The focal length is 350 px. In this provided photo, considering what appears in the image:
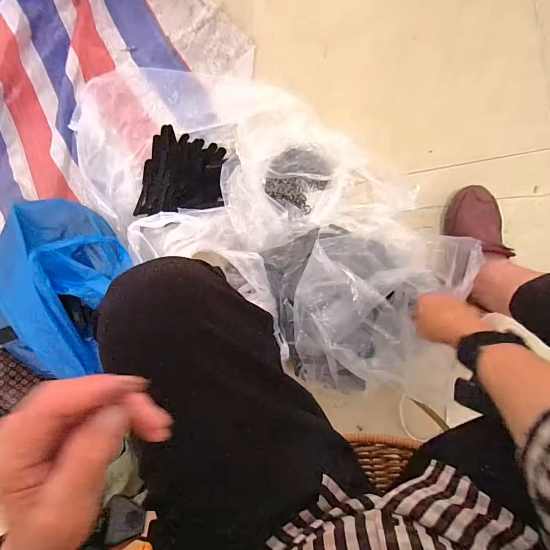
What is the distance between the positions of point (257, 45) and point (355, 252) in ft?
1.669

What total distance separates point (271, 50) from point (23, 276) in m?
0.680

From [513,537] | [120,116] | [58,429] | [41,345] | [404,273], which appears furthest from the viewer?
[120,116]

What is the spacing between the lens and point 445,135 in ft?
2.407

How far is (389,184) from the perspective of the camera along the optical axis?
73.6cm

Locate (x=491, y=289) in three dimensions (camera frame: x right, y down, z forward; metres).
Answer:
(0.340, 0.026, 0.591)

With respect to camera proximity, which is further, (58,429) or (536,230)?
(536,230)

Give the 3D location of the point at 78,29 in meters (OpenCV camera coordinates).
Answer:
(-0.412, -0.508, 0.726)

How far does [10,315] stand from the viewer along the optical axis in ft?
2.044

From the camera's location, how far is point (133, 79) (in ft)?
2.354

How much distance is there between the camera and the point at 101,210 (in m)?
0.667

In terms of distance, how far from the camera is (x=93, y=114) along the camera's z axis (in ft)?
2.268

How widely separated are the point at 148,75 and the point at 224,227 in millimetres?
379

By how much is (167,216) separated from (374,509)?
563 millimetres

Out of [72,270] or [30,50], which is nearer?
[72,270]

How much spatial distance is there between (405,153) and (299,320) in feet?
1.430

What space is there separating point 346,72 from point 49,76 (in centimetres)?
64.7

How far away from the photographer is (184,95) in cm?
73.9

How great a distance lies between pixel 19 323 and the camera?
0.620 metres

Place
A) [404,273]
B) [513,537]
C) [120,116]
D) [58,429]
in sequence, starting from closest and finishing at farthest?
[58,429]
[513,537]
[404,273]
[120,116]

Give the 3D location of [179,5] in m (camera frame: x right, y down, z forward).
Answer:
(-0.208, -0.570, 0.770)

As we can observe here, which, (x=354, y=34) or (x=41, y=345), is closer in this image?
(x=41, y=345)

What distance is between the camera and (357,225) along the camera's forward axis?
2.187 feet
